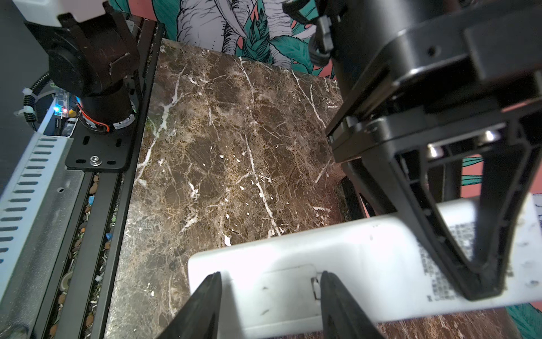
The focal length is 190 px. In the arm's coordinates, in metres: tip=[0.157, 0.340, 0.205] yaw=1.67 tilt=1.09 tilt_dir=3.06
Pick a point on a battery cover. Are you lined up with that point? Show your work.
Battery cover: pixel (287, 290)
Where the gripper would land, going straight down: (263, 285)
Offset right in the picture ≈ 0.012 m
Offset up in the picture ≈ -0.001 m
Picture right, in the arm's axes = (cos(yaw), sin(yaw)) = (cos(1.67), sin(1.67)) = (-0.099, 0.995)
Picture up, in the arm's axes = (-sin(yaw), cos(yaw)) = (-0.995, -0.099)
Move = offset right · picture right + offset up · picture up = 0.012 · (-0.099, 0.995) + (-0.001) · (-0.995, -0.099) = (0.000, 0.012) m
New position = tip + move = (0.157, 0.340) + (0.000, 0.012) = (0.157, 0.352) m
Distance to move = √(0.000² + 0.012²) = 0.012 m
Lined up (within 0.02 m)? 0.012 < 0.02, so yes
